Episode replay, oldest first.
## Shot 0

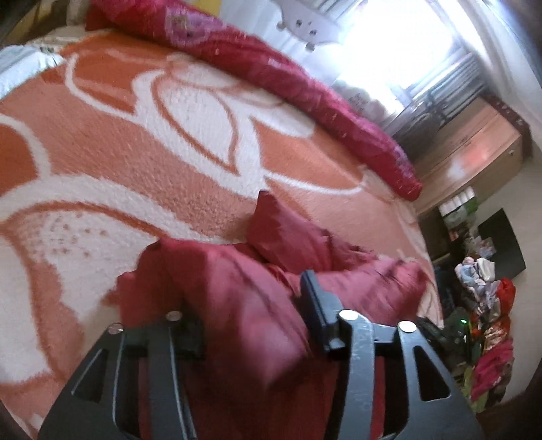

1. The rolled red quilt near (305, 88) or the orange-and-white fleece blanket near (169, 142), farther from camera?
Measured from the camera, the farther of the rolled red quilt near (305, 88) and the orange-and-white fleece blanket near (169, 142) is the rolled red quilt.
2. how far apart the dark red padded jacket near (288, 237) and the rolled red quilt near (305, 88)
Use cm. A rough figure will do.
The distance from the dark red padded jacket near (288, 237) to the rolled red quilt near (305, 88) is 63 centimetres.
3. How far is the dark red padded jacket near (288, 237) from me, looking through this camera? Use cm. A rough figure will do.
The range from the camera to the dark red padded jacket near (288, 237) is 26 centimetres.
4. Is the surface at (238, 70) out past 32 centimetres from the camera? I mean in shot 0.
yep
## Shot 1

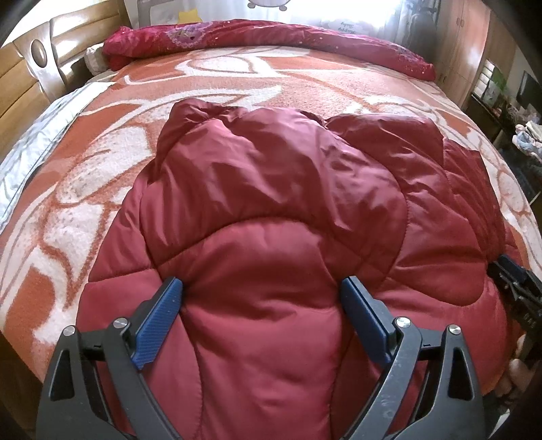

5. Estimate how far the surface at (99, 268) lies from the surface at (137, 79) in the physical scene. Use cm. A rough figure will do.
From the surface at (137, 79) to the surface at (99, 268) it is 71 centimetres.
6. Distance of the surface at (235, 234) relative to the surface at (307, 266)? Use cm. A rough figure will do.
The straight-line distance between the surface at (307, 266) and the surface at (235, 234) is 4 centimetres.
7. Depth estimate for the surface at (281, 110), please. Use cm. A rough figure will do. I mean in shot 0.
The camera sees the surface at (281, 110) at a depth of 58 centimetres.
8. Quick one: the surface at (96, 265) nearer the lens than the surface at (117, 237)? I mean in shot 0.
yep
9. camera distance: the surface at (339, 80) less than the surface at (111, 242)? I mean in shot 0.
nope
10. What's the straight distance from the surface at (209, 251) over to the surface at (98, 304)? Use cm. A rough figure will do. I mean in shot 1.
The distance from the surface at (209, 251) to the surface at (98, 304) is 8 centimetres.
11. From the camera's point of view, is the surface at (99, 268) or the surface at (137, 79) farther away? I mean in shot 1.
Depth comparison of the surface at (137, 79) and the surface at (99, 268): the farther is the surface at (137, 79).
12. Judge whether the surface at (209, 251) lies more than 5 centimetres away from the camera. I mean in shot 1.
yep
